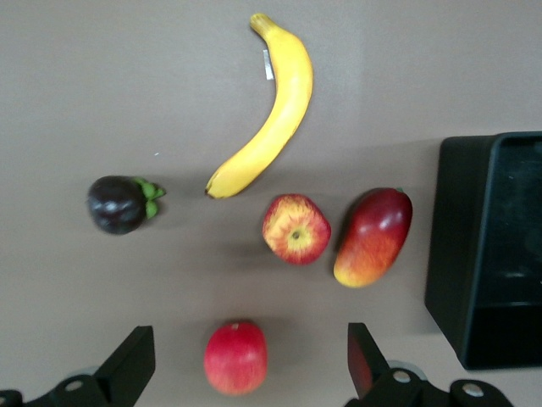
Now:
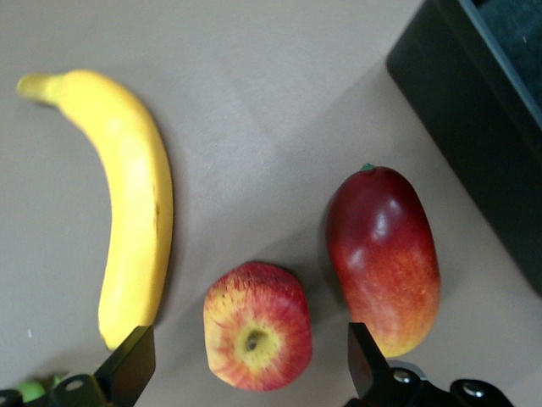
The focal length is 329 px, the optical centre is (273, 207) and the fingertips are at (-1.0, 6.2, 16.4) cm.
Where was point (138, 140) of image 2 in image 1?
[303, 98]
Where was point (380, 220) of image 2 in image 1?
[388, 219]
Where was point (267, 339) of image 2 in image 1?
[303, 238]
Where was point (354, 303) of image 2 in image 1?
[348, 248]
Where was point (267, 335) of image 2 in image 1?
[305, 236]
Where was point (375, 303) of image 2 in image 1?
[360, 255]
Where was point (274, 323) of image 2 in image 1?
[314, 233]
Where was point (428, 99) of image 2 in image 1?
[448, 176]
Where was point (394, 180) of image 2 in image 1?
[407, 204]
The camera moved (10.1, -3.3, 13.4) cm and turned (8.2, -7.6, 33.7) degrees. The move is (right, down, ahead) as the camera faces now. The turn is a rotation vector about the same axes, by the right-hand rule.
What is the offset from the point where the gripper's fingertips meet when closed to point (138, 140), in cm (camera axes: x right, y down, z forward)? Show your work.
Match in image 1: (303, 98)
Lens distortion: small
With the camera's turn undone = (303, 98) rotated by (-8.2, 7.6, -33.7) degrees = (292, 134)
Shift in x = 292 − 138 = 154 px
Pixels from centre = 292 − 273 = 19 px
Depth = (focal length × move right − pixels from centre × move ahead) ÷ shift = (329 × 10.1 − 19 × 13.4) ÷ 154 = (3322.9 − 254.6) ÷ 154 = 3068.3 ÷ 154 = 19.9 cm
Right of the camera = (x − centre x) × depth ÷ focal length = (138 − 273) × 19.9 ÷ 329 = -8.2 cm
Down from the camera = (y − centre y) × depth ÷ focal length = (140 − 207) × 19.9 ÷ 329 = -4.1 cm
Offset = (right, down, depth) − fingertips = (-8.2, -4.1, 19.9) − (-1.0, 6.2, 16.4) = (-7.2, -10.3, 3.5) cm
Between the fingers? no
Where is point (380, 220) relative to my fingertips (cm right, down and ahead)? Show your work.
Match in image 1: (388, 219)
Lens distortion: small
With the camera's turn undone = (388, 219) rotated by (-8.2, 7.6, -33.7) degrees = (437, 183)
Shift in x = 437 − 380 = 57 px
Pixels from centre = 437 − 273 = 164 px
Depth = (focal length × move right − pixels from centre × move ahead) ÷ shift = (329 × 10.1 − 164 × 13.4) ÷ 57 = (3322.9 − 2197.6) ÷ 57 = 1125.3 ÷ 57 = 19.7 cm
Right of the camera = (x − centre x) × depth ÷ focal length = (380 − 273) × 19.7 ÷ 329 = 6.4 cm
Down from the camera = (y − centre y) × depth ÷ focal length = (220 − 207) × 19.7 ÷ 329 = 0.8 cm
Offset = (right, down, depth) − fingertips = (6.4, 0.8, 19.7) − (-1.0, 6.2, 16.4) = (7.4, -5.4, 3.3) cm
Between the fingers? no
